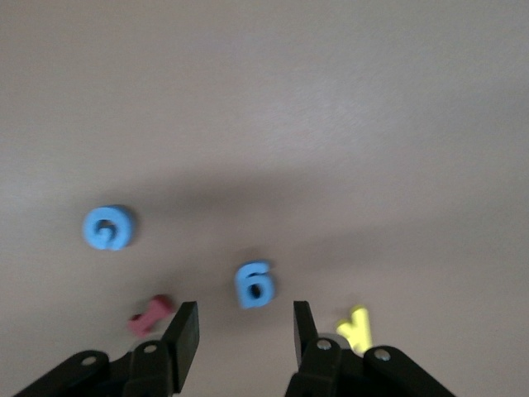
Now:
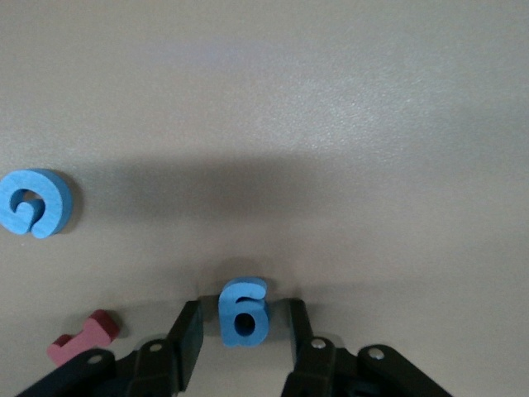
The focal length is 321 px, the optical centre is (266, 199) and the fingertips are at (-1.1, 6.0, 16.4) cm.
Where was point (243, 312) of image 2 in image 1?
[253, 284]
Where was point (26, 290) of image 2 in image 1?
[108, 287]
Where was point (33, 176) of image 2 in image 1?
[107, 210]
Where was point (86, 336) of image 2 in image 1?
[150, 313]
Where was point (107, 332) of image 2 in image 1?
[165, 309]
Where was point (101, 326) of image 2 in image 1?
[160, 305]
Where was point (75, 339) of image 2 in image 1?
[143, 316]
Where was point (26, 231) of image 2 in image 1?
[105, 247]
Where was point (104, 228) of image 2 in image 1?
[156, 239]
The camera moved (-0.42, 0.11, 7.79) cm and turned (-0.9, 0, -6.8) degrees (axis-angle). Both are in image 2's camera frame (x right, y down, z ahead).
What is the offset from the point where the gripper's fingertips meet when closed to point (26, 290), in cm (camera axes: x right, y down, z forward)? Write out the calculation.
In image 1: (108, 287)
Lens distortion: small
With the camera's turn undone = (108, 287) rotated by (0.9, 0, 6.8) degrees = (100, 262)
Shift in x = 100 − 26 = 74 px
Pixels from centre = 100 − 266 = -166 px
Depth = (focal length × move right − pixels from centre × move ahead) / shift = (321 × (-0.42) − (-166) × 7.79) / 74 = (-134.82 − (-1293.14)) / 74 = 1158.32 / 74 = 15.7 cm
Right of the camera ≈ -11.9 cm
Down from the camera ≈ 4.5 cm
From the fingertips = (right, down, depth) − fingertips = (-11.9, 4.5, 15.7) − (-1.1, 6.0, 16.4) = (-10.8, -1.5, -0.7) cm
Between the fingers? no
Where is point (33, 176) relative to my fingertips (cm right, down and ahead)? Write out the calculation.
In image 1: (107, 210)
Lens distortion: small
With the camera's turn undone = (107, 210) rotated by (0.9, 0, 6.8) degrees = (107, 186)
Shift in x = 107 − 33 = 74 px
Pixels from centre = 107 − 266 = -159 px
Depth = (focal length × move right − pixels from centre × move ahead) / shift = (321 × (-0.42) − (-159) × 7.79) / 74 = (-134.82 − (-1238.61)) / 74 = 1103.79 / 74 = 14.9 cm
Right of the camera ≈ -11.0 cm
Down from the camera ≈ -1.1 cm
From the fingertips = (right, down, depth) − fingertips = (-11.0, -1.1, 14.9) − (-1.1, 6.0, 16.4) = (-9.9, -7.1, -1.5) cm
Between the fingers? no
